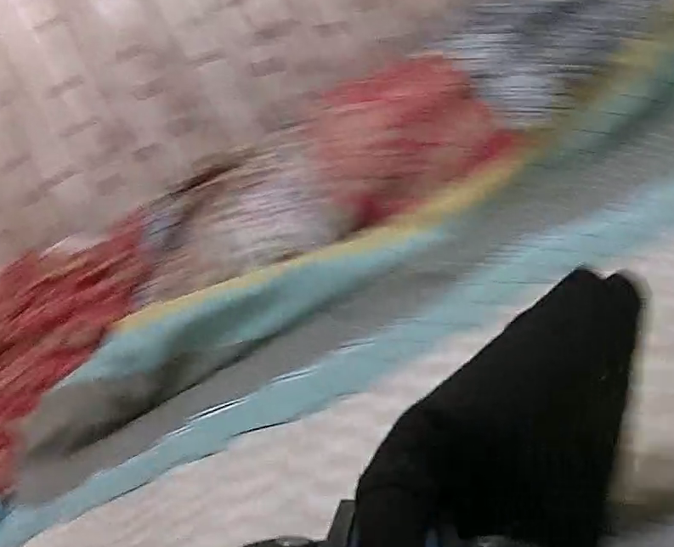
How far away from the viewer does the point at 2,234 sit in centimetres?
163.3

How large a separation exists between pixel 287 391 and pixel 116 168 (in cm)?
110.6

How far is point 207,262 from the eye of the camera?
911mm

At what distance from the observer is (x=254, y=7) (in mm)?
1382

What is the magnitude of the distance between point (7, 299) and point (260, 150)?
2.216 ft

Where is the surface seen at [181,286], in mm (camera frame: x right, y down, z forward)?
(-229, 16, 920)

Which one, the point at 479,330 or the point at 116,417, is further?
the point at 116,417

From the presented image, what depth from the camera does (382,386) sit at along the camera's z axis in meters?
0.540

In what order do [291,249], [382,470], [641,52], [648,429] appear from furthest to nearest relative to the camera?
1. [291,249]
2. [641,52]
3. [648,429]
4. [382,470]

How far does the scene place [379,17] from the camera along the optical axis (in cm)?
138.1

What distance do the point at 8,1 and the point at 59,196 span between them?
552 mm

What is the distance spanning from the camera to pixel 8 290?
133.2 cm

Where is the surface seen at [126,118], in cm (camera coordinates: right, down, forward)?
(-52.2, -39.4, 149.1)

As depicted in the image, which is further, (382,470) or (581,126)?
(581,126)

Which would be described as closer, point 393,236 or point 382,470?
point 382,470

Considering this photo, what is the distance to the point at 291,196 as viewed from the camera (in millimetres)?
864

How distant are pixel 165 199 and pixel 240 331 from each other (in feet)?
1.584

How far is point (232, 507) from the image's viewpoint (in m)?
0.510

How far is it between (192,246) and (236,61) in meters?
0.578

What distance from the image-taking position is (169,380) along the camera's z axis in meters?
0.916

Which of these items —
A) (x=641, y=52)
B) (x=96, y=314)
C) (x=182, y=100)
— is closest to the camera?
(x=641, y=52)

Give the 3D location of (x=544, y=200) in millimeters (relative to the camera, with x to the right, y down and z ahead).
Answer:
(213, -80, 636)

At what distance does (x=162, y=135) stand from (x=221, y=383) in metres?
0.908
